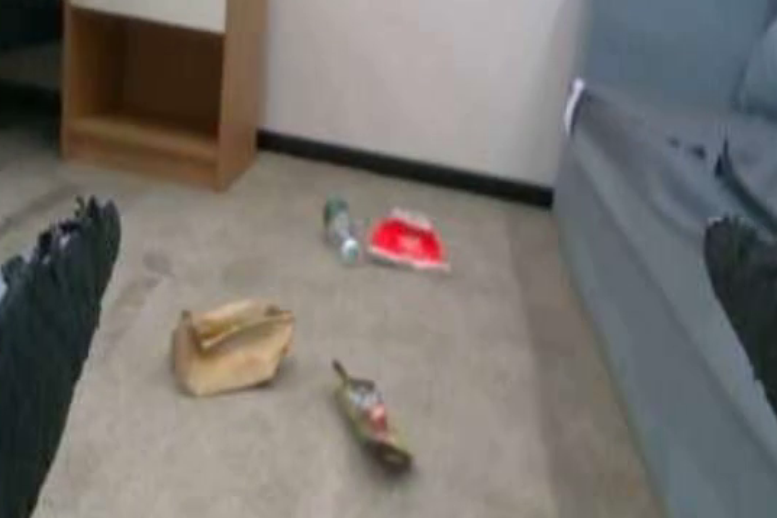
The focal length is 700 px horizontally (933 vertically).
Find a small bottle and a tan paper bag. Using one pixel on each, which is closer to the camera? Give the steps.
Small bottle: pixel (339, 229), depth ≈ 142.5 cm
Tan paper bag: pixel (235, 344), depth ≈ 96.6 cm
Depths: 96.6 < 142.5
Closer: tan paper bag
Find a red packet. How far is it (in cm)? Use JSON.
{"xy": [408, 240], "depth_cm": 143.0}
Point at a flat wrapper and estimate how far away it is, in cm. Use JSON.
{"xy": [370, 414], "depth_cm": 92.7}
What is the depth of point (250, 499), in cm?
76.6
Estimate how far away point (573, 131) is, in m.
1.518
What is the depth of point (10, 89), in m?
2.078
